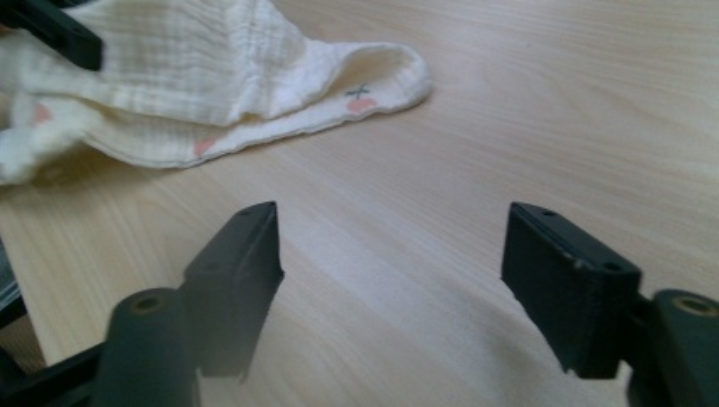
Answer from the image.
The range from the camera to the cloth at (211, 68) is 22.6 cm.
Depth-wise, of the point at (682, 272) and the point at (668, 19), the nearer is the point at (682, 272).
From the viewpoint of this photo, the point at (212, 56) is 22.6 cm away.
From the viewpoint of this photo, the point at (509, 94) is 18.8 cm away.
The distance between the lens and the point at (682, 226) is 12.9 cm.
